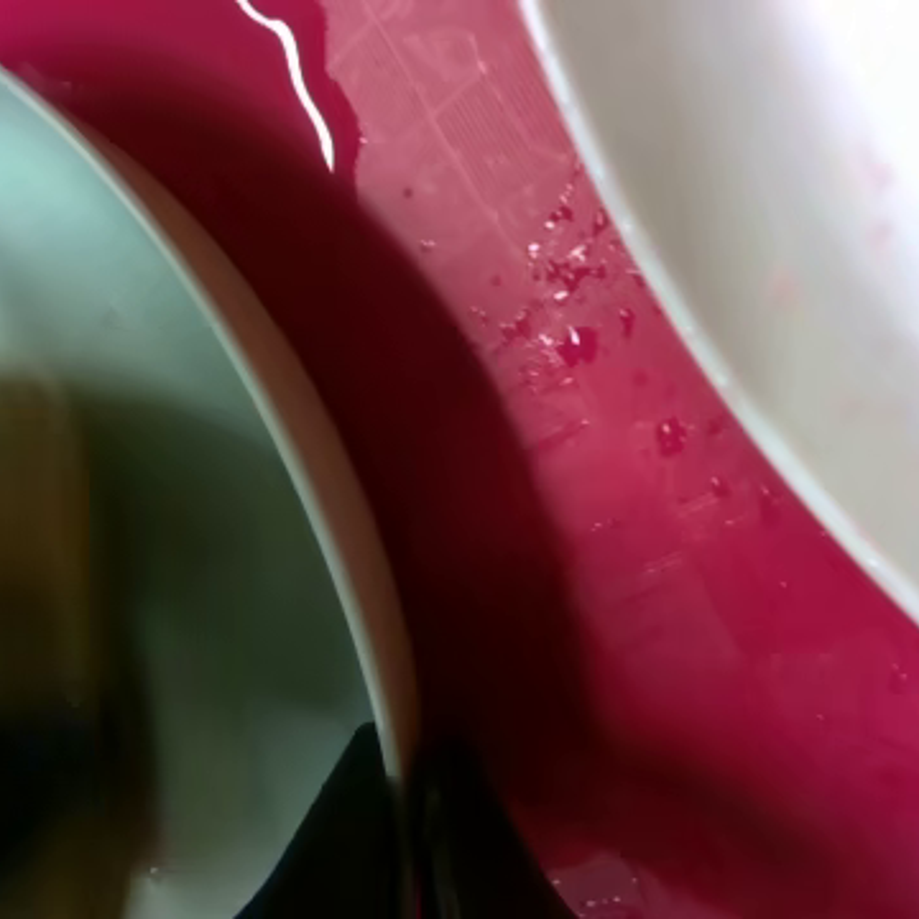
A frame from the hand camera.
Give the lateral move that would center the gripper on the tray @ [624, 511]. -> right: 0.022 meters
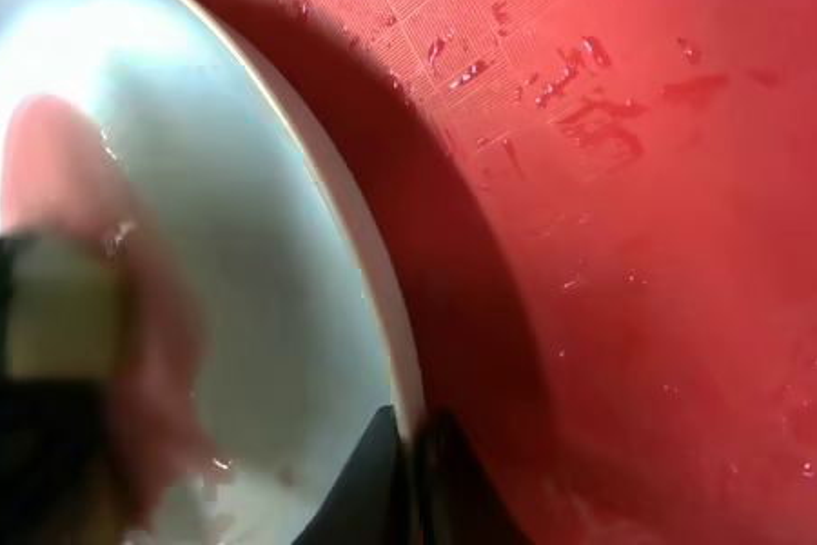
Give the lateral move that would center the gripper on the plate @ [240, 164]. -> left: 0.033 meters
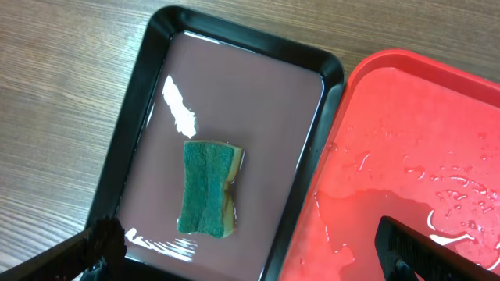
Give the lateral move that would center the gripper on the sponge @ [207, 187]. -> left: 0.041 meters
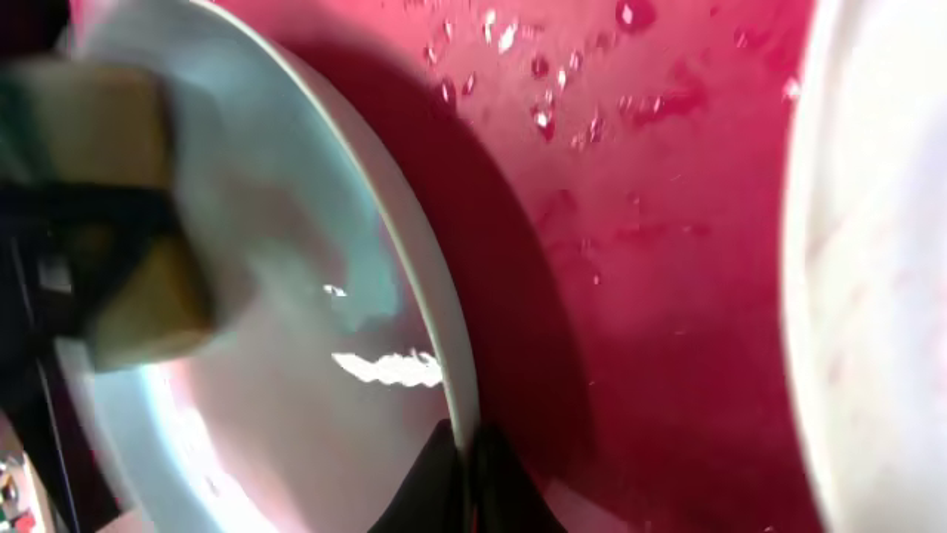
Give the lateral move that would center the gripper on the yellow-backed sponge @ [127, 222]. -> left: 0.096 meters
